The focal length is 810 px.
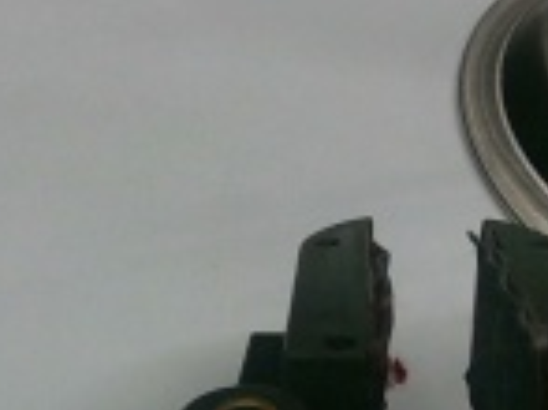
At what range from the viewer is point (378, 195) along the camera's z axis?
0.16 metres

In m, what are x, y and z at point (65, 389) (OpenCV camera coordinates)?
(-0.034, 0.031, 0.136)

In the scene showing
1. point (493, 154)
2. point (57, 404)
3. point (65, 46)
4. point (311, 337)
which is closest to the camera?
point (311, 337)

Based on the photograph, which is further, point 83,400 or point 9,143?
point 9,143

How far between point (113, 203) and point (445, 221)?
6.6cm

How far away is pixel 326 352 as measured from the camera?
0.245 feet

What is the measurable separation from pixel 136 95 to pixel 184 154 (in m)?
0.02

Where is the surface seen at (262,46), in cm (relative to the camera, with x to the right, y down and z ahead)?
(-0.2, -3.8, 20.0)

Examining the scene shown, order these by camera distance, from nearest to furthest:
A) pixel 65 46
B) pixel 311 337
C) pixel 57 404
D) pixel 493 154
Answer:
pixel 311 337, pixel 57 404, pixel 493 154, pixel 65 46

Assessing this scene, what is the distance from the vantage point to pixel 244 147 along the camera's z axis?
6.88 inches

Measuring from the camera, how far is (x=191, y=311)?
0.476ft

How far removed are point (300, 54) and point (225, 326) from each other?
0.08 m

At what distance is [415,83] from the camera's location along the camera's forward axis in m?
0.19

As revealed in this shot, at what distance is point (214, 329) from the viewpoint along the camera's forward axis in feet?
0.47

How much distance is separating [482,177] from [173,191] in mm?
63

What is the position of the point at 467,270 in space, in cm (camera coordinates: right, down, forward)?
(3.6, 1.2, 14.9)

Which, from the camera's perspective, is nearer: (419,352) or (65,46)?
(419,352)

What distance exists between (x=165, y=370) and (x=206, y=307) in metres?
0.01

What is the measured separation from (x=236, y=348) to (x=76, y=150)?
62mm

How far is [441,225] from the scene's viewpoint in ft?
0.51

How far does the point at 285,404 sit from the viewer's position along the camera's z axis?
7.2 cm

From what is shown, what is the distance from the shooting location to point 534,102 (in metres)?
0.17
